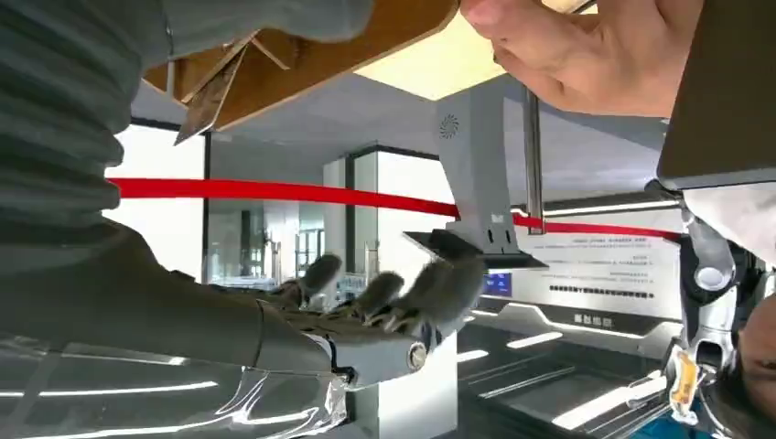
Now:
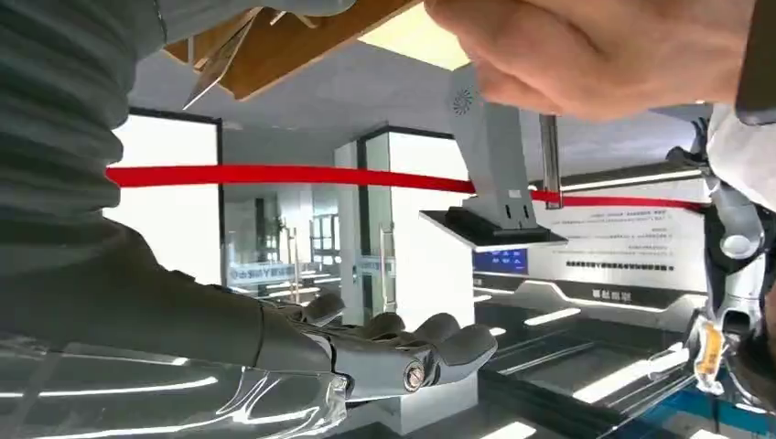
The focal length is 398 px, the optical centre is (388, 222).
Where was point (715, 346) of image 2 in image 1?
[689, 376]
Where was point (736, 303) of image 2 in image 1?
[709, 334]
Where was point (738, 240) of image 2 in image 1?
[711, 273]
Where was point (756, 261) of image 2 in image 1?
[728, 293]
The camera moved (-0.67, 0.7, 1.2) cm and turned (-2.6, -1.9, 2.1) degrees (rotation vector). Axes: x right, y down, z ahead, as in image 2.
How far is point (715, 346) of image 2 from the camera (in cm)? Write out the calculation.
Same point in image 1: (689, 376)
Lens distortion: small
Without the rotation = (689, 376) rotated by (2.6, 1.9, -2.1) degrees = (710, 348)
Shift in x = 710 - 715 = -5 px, too small to triangulate
Depth ≈ 162.1 cm
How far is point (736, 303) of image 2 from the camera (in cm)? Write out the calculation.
Same point in image 1: (709, 334)
Lens distortion: small
Without the rotation = (709, 334) rotated by (2.6, 1.9, -2.1) degrees = (731, 305)
Shift in x = 731 - 736 = -5 px, too small to triangulate
Depth ≈ 139.5 cm
